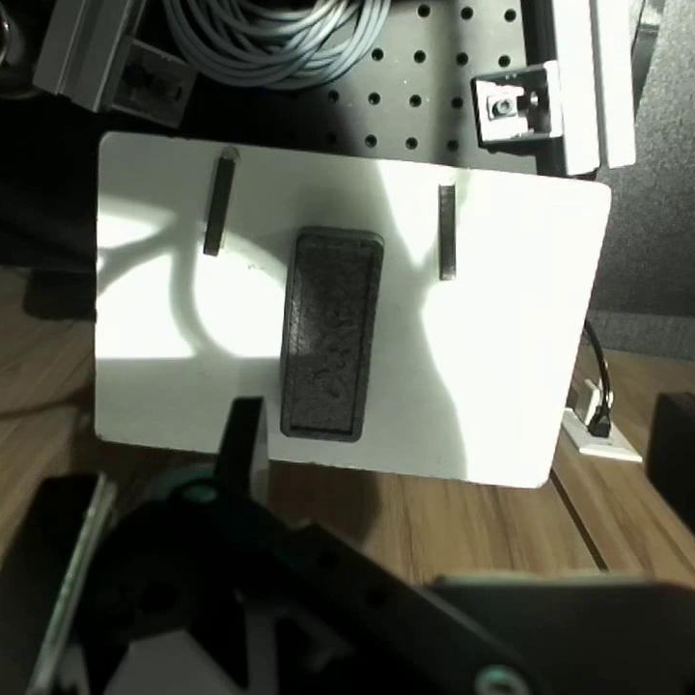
**Question:** Please estimate the real-world length of the dark grey block, taking its longest visible dimension. (Unit: cm) Roughly is fine. Digits only.
**Answer:** 13

**Question:** Using depth, how far is the wall outlet at (602, 447) from the dark grey block at (331, 337)? (Unit: cm) Roughly is fine. Digits only.
**Answer:** 66

**Question:** How far away does the wall outlet sit from the point where this was shot? (Unit: cm) Roughly is fine. Digits only.
**Answer:** 96

**Question:** What's the actual width across the dark grey block? (Unit: cm) Roughly is fine. Digits only.
**Answer:** 6

